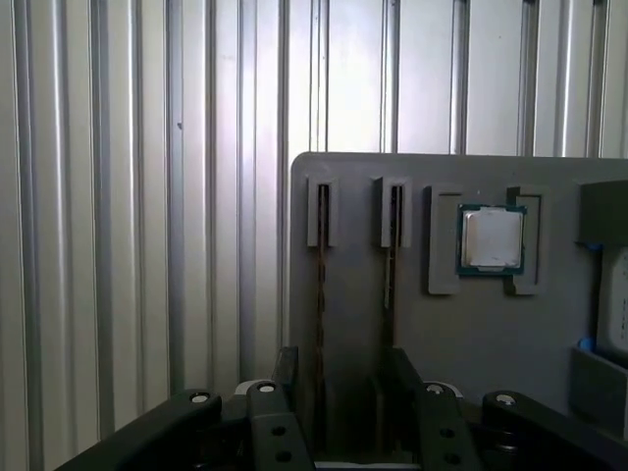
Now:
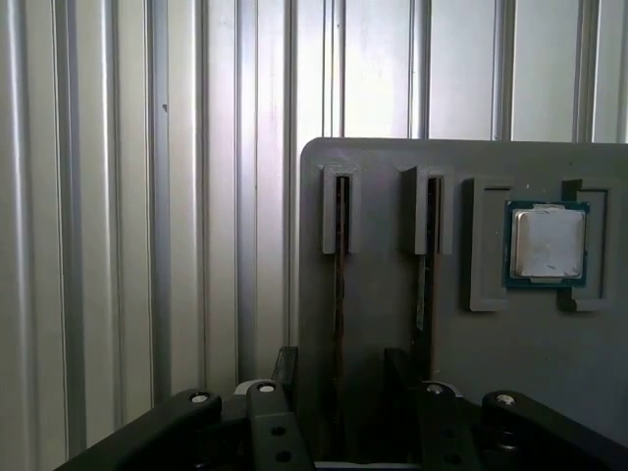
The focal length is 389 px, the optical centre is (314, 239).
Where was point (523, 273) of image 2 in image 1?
[472, 263]
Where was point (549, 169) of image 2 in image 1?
[495, 177]
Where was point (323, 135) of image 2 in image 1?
[309, 149]
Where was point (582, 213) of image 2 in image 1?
[520, 214]
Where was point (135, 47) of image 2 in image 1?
[155, 79]
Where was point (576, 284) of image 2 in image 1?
[516, 272]
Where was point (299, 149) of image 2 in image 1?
[290, 160]
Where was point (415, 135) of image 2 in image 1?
[385, 150]
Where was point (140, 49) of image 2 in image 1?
[159, 81]
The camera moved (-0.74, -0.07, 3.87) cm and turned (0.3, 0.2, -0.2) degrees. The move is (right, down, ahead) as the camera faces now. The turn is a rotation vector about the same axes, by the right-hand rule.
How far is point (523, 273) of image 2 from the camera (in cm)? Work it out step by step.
In image 1: (472, 263)
Lens distortion: small
With the camera's turn undone = (472, 263) rotated by (-0.3, -0.2, 0.2) degrees = (470, 266)
Disparity in x = 470 - 523 = -53 px
Pixels from centre = 470 - 314 = 156 px
Depth = (focal length * move right - pixels from centre * move ahead) / disparity = (389 * (-0.74) - 156 * 3.87) / (-53) = (-287.86 - 603.72) / (-53) = -891.58 / (-53) = 16.8 cm
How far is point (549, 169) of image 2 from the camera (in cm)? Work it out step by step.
In image 1: (495, 177)
Lens distortion: small
With the camera's turn undone = (495, 177) rotated by (-0.3, -0.2, 0.2) degrees = (493, 180)
Disparity in x = 493 - 549 = -56 px
Pixels from centre = 493 - 314 = 179 px
Depth = (focal length * move right - pixels from centre * move ahead) / disparity = (389 * (-0.74) - 179 * 3.87) / (-56) = (-287.86 - 692.73) / (-56) = -980.59 / (-56) = 17.5 cm
